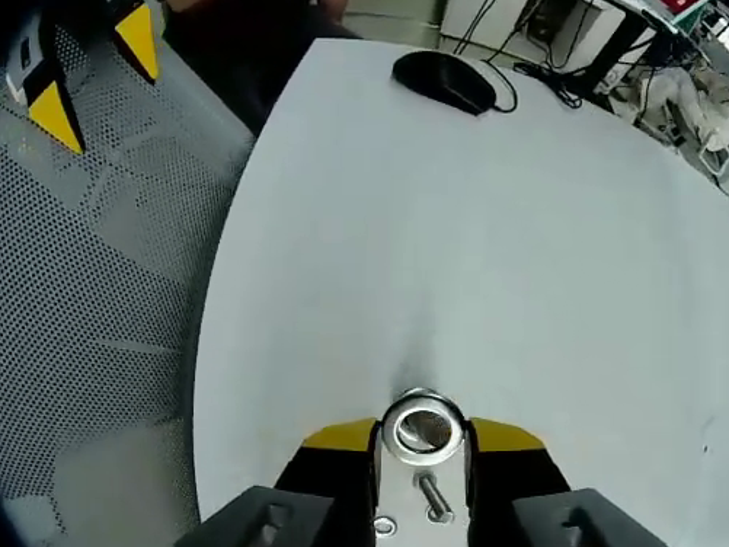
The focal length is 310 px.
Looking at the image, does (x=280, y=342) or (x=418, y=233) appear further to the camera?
(x=418, y=233)

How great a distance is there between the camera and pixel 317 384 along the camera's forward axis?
7.94 inches

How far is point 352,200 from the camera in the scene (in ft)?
0.80

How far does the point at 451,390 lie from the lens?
201 millimetres

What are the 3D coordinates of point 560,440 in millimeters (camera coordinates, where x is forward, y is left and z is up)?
(186, -156, -137)

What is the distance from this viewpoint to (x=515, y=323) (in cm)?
21.5

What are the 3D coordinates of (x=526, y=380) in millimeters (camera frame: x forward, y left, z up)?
(202, -122, -82)

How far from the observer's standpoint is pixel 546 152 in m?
0.27

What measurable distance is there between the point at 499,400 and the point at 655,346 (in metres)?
0.20

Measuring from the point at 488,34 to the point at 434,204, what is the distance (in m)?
1.93

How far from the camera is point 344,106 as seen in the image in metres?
0.28

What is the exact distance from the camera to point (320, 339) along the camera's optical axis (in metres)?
0.21

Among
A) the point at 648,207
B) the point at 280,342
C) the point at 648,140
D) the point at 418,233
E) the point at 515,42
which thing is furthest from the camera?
the point at 515,42

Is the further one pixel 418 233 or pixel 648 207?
pixel 648 207

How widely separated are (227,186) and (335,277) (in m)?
0.14

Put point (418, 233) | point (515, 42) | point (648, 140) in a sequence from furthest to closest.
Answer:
point (515, 42) > point (648, 140) > point (418, 233)

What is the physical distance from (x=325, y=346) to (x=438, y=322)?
0.272 ft

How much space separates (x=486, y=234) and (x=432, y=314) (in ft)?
0.27

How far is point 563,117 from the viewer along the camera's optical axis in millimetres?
290

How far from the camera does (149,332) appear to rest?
19.8 centimetres

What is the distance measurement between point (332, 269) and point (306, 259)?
0.02m

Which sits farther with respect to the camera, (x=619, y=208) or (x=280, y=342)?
(x=619, y=208)

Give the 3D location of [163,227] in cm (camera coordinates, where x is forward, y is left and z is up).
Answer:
(21.7, 17.0, 3.9)
